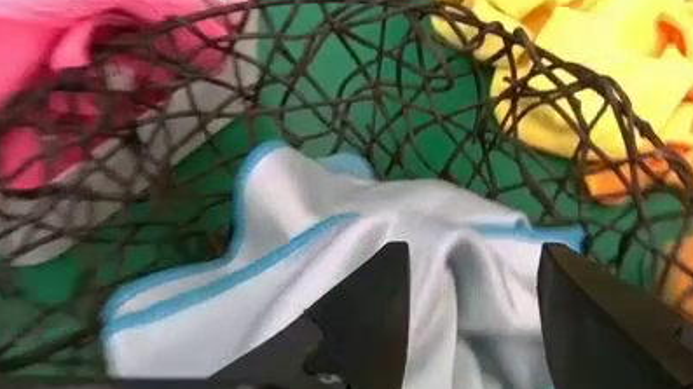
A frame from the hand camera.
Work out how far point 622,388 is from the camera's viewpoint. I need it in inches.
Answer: 2.6
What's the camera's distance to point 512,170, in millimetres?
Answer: 317
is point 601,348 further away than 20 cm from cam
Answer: No
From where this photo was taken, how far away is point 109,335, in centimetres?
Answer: 20.8
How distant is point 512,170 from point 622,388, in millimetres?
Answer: 261
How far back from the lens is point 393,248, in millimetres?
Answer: 100
